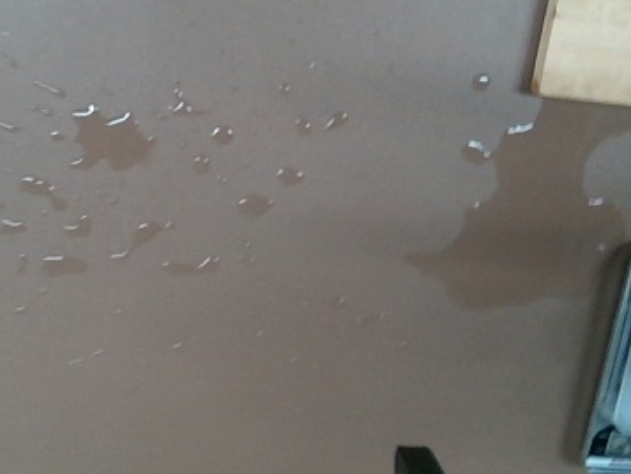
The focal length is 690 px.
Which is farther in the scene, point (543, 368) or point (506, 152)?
point (543, 368)

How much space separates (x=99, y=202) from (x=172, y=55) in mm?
121

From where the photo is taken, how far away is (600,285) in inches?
22.51

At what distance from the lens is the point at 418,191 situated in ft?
1.73

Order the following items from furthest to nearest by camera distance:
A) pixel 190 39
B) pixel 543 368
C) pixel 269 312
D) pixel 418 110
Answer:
pixel 543 368
pixel 269 312
pixel 418 110
pixel 190 39

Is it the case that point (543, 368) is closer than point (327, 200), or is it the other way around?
point (327, 200)

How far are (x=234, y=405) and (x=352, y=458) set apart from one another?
114 mm

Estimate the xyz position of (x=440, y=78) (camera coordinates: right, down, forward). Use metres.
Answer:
(0.089, -0.114, 0.502)

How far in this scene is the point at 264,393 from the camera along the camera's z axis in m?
0.56

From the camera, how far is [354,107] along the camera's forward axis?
500mm

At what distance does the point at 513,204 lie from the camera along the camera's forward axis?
540mm

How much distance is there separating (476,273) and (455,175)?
8.2 centimetres

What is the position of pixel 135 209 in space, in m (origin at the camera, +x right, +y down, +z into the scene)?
(-0.135, -0.021, 0.501)

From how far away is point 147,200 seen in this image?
50.0 cm

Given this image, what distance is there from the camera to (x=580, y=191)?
54.4 centimetres

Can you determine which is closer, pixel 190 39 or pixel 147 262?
pixel 190 39

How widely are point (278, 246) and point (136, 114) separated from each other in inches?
5.71

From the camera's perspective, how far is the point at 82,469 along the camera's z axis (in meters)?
0.56

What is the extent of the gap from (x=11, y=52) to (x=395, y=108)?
0.28 m

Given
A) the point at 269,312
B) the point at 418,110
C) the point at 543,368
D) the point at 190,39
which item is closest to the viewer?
the point at 190,39

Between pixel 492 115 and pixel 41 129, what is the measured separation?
32.8 cm

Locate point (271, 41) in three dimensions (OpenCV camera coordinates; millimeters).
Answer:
(-32, -137, 477)

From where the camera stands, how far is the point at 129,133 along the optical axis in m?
0.48
